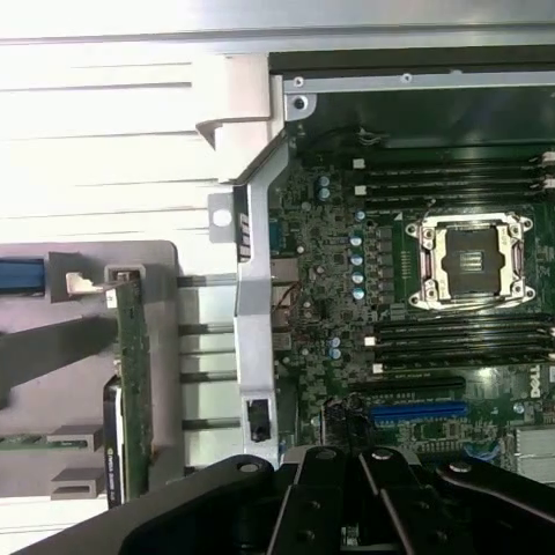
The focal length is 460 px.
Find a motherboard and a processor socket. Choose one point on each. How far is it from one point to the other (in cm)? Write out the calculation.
Motherboard: pixel (457, 300), depth ≈ 36.0 cm
Processor socket: pixel (470, 251), depth ≈ 36.0 cm
Offset across the image ≈ 4.0 cm
Depth offset = 36.0 - 36.0 = 0.0 cm
Distance = sqrt(offset across the image^2 + depth offset^2) = sqrt(4.0^2 + 0.0^2) = 4.0 cm
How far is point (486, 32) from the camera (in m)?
0.367
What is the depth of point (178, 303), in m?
0.375
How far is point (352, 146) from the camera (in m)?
0.329
